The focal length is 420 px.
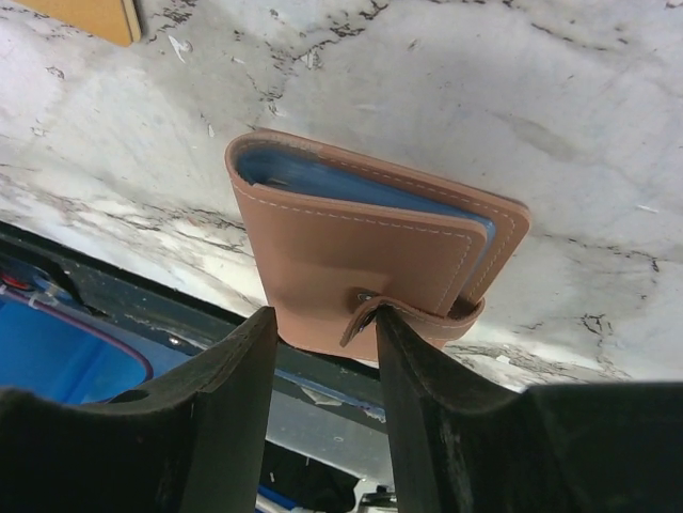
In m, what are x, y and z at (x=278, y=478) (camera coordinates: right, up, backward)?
(-0.150, -0.494, -0.939)

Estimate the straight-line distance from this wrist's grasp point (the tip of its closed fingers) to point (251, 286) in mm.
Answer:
74

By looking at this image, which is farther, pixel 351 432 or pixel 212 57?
pixel 351 432

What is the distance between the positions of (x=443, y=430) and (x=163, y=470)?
0.122 ft

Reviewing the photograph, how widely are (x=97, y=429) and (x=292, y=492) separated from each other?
1033 mm

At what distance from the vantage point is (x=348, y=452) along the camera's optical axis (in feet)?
1.826

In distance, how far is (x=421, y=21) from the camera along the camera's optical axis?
78 mm

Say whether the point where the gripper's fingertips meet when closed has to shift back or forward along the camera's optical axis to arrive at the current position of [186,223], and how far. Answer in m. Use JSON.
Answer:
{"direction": "forward", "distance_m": 0.029}

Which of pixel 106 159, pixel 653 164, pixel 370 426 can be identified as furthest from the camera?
pixel 370 426

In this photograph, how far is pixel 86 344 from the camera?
44.7 cm

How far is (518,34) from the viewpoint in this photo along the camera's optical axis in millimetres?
74

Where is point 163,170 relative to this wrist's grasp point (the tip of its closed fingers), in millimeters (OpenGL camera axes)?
(-59, 51, -1)

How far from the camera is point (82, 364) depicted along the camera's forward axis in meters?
0.439

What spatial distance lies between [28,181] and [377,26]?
0.196 meters

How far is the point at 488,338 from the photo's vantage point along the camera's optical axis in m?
0.169

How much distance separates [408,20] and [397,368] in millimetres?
70

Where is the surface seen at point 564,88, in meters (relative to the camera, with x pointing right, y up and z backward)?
(0.042, 0.032, -0.079)

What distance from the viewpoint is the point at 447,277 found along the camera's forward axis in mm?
122

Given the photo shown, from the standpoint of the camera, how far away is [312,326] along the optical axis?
168 mm

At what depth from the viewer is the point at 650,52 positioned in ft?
0.227

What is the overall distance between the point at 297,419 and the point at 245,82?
1.435 ft

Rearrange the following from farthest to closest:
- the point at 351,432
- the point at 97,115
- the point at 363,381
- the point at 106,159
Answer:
the point at 351,432 → the point at 363,381 → the point at 106,159 → the point at 97,115

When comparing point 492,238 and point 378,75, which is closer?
point 378,75

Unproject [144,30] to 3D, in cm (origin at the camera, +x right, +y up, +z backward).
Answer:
(-4.9, 5.6, -10.1)

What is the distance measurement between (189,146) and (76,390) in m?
0.413

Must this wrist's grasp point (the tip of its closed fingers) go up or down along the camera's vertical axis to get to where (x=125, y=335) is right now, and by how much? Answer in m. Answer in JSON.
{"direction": "down", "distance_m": 0.055}
